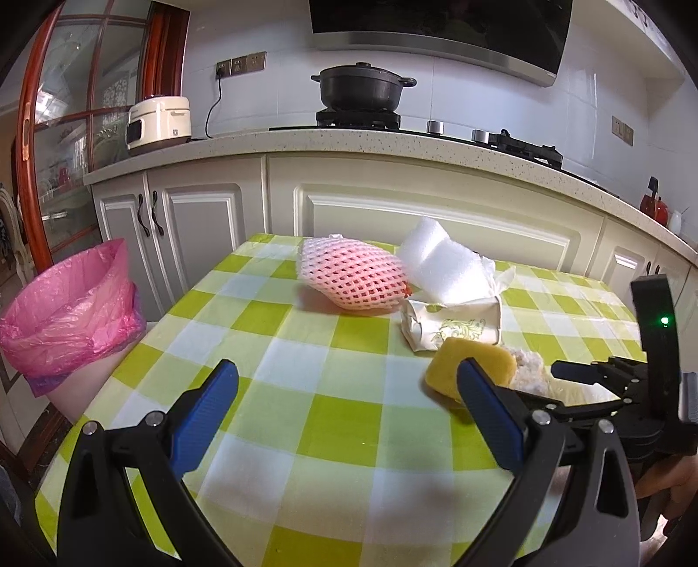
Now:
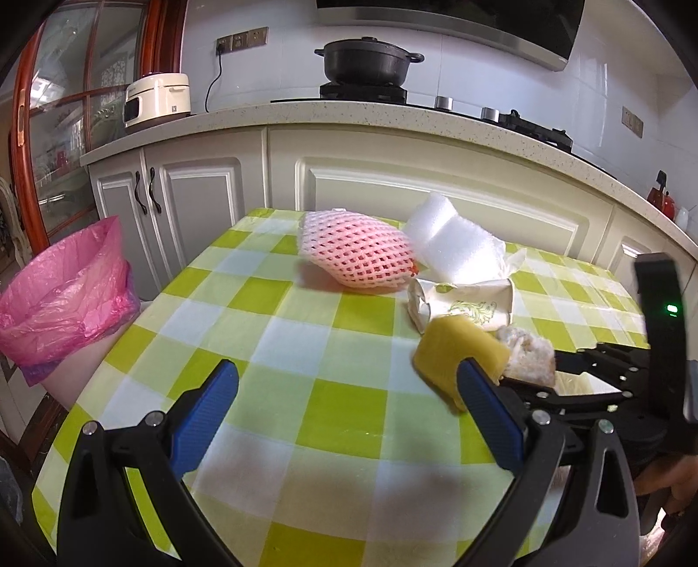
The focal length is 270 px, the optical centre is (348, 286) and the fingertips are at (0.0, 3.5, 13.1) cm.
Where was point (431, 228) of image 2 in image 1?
[422, 252]
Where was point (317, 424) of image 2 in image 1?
[316, 435]
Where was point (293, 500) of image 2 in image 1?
[294, 505]
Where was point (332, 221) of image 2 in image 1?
[329, 247]
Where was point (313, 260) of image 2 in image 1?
[312, 284]
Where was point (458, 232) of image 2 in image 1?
[448, 254]
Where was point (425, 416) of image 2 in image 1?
[420, 426]
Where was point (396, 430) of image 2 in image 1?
[391, 440]
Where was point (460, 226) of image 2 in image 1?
[450, 249]
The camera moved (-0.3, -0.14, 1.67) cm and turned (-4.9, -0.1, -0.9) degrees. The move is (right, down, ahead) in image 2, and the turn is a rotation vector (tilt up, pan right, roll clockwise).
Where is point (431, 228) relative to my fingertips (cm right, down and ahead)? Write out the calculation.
In image 1: (422, 252)
Lens distortion: small
Without the rotation = (422, 252) rotated by (4.9, 0.1, 0.9) degrees = (424, 229)
Shift in x = 424 - 431 = -7 px, too small to triangulate
Estimated depth ≈ 27.6 cm
Right of the camera ≈ 8.9 cm
Down from the camera ≈ -6.3 cm
From the fingertips = (right, down, depth) - fingertips = (8.9, -6.3, 27.6) - (0.0, 3.5, 13.1) = (8.9, -9.8, 14.5) cm
Between the fingers? no
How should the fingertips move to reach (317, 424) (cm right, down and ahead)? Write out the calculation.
In image 1: (316, 435)
Lens distortion: too large to triangulate
Estimated depth ≈ 16.8 cm
Right of the camera ≈ -2.1 cm
Down from the camera ≈ 9.5 cm
From the fingertips = (right, down, depth) - fingertips = (-2.1, 9.5, 16.8) - (0.0, 3.5, 13.1) = (-2.1, 6.0, 3.7) cm
Between the fingers? no
